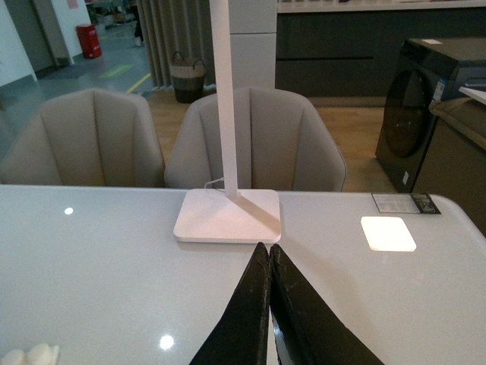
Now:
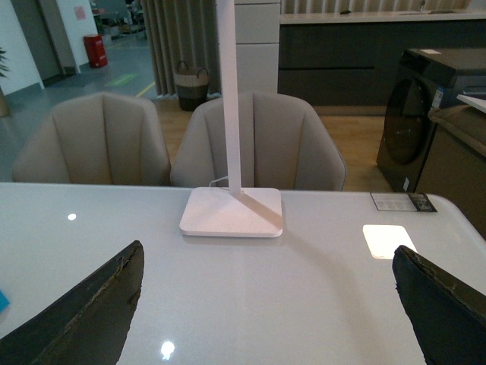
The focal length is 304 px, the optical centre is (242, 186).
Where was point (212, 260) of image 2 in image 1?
[207, 268]
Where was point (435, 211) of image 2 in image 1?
[439, 212]
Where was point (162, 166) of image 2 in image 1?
[156, 165]
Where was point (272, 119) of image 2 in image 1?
[269, 115]
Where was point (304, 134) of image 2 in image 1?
[302, 131]
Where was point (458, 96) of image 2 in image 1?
[460, 89]
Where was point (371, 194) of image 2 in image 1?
[372, 195]
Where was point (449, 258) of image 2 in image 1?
[454, 263]
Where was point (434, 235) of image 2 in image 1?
[438, 239]
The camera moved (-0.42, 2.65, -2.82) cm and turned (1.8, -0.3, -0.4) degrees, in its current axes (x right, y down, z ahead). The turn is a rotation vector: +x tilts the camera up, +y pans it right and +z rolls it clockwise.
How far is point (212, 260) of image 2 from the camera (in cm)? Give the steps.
Match in image 1: (207, 268)
Lens distortion: small
Corrected for the turn = (207, 268) rotated by (-1.8, 0.3, 0.4) degrees = (208, 278)
Parallax in y = 278 - 260 = 18 px
Pixels from centre = 278 - 186 = 92 px
Depth = (focal length * move down - pixels from centre * move ahead) / parallax = (304 * 2.65 - 92 * (-2.82)) / 18 = (805.6 - (-259.44)) / 18 = 1065.04 / 18 = 59.2 cm
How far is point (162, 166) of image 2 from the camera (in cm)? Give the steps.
Match in image 1: (156, 165)
Lens distortion: small
Corrected for the turn = (156, 165) rotated by (-1.8, 0.3, 0.4) degrees = (158, 174)
Parallax in y = 174 - 166 = 8 px, too small to triangulate
Depth ~ 90.9 cm
